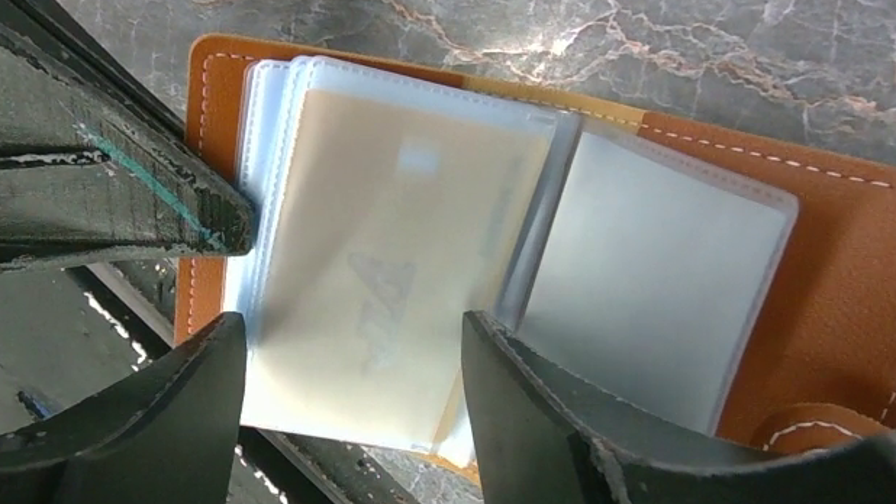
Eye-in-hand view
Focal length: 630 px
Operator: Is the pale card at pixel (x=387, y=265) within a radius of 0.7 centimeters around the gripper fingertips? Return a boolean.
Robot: False
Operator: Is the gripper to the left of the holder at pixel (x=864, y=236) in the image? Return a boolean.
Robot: True
